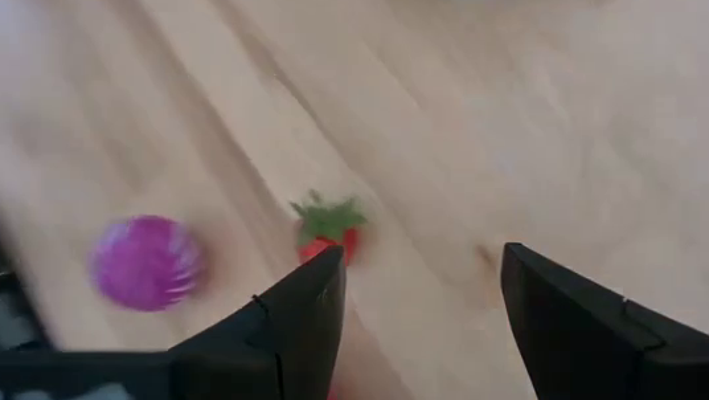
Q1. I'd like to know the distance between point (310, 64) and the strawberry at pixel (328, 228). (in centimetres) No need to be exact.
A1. 9 cm

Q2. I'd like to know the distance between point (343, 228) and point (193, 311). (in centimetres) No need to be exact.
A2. 11 cm

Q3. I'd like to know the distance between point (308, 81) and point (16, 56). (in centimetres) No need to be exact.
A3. 24 cm

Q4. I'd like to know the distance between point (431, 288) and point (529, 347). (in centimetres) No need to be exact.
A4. 13 cm

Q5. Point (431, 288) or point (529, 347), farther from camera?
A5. Point (431, 288)

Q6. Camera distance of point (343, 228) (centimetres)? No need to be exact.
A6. 23 cm

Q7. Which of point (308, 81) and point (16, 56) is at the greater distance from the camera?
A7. Point (16, 56)

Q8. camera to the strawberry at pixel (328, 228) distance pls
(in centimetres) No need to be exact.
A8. 23 cm

